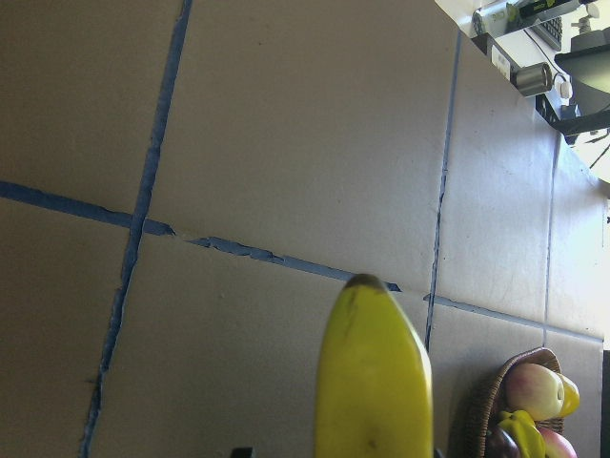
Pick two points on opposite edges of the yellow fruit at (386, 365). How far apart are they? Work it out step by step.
True size: about 3.5 cm
Endpoints: (318, 365), (429, 365)
Apparent size = 429 - 318 = 111 px
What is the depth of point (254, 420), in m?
0.381
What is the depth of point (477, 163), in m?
0.677
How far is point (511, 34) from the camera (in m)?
0.976
